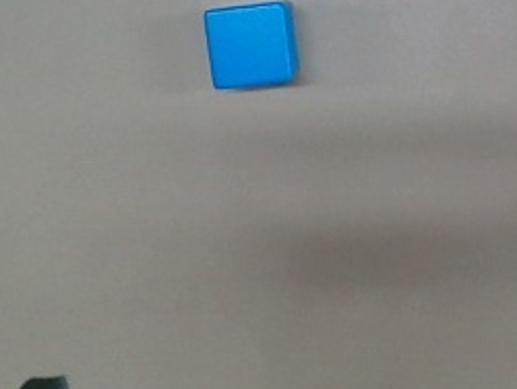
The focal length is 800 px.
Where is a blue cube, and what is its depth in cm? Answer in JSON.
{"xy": [251, 38], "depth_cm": 49.5}
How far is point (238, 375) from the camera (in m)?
0.58
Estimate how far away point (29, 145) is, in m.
0.56
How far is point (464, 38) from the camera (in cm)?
53.7
